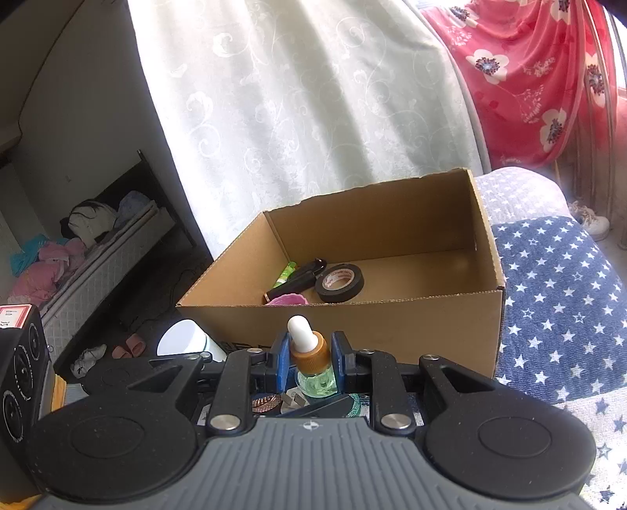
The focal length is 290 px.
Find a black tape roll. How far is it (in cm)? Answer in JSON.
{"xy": [340, 282], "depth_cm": 37.8}
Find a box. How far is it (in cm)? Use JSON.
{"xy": [419, 238], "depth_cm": 35.1}
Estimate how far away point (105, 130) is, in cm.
177.6
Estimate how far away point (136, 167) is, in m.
1.888
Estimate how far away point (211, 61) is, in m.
0.467
